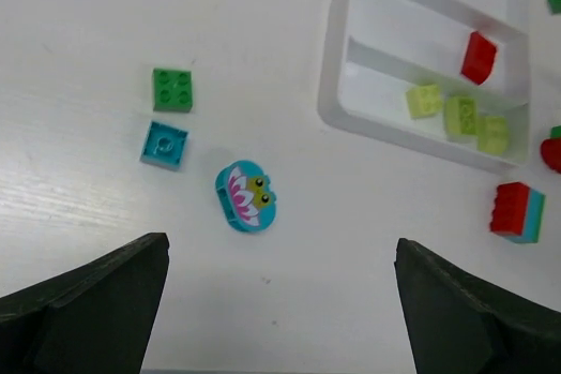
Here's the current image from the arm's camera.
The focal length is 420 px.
Q: Once the picture is rotated 180 degrees, which would have the larger top-origin y pixel value, the loose green brick at (173, 88) or the square teal brick at (165, 145)?
A: The loose green brick.
Q: Pushed sideways the short way to the frame's border, which border does the square teal brick at (165, 145) hit, right or left?
A: Left.
